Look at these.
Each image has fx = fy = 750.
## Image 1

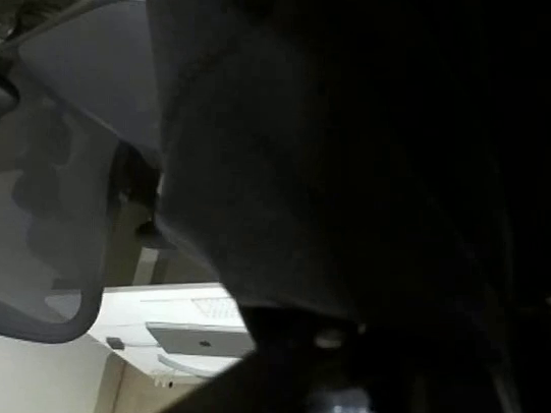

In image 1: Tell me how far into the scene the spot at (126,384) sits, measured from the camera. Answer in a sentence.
The spot at (126,384) sits about 2.60m away.
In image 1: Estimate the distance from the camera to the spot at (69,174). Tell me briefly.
Looks like 1.75m.
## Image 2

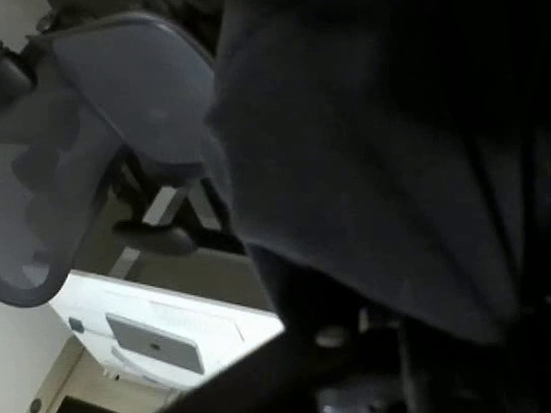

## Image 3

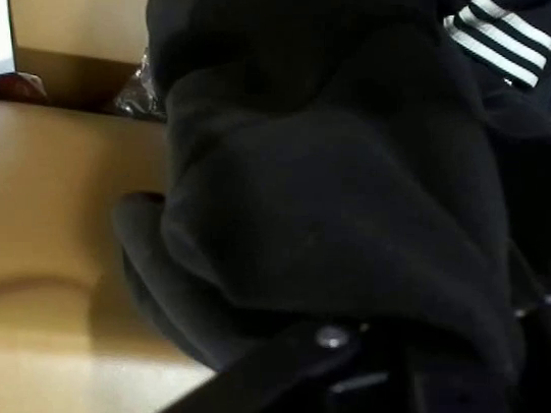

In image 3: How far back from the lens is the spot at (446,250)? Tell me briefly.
0.13m or so.
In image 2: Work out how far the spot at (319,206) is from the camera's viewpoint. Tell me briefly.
Looks like 0.13m.
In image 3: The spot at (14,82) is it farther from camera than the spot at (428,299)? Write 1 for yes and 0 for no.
1
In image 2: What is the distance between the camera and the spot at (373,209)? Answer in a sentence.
I'd say 0.13m.
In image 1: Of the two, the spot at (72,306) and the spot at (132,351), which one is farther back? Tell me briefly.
The spot at (132,351).
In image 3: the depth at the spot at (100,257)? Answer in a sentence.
It's roughly 0.64m from the lens.
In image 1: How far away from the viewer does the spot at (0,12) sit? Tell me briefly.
2.22m from the camera.
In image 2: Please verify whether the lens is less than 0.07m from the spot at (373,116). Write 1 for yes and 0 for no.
0
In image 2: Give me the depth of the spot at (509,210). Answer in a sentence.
Its depth is about 0.14m.
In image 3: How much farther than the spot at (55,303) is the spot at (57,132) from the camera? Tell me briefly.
Around 0.20m, I think.
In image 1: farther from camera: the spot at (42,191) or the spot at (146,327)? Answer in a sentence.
I'd go with the spot at (146,327).
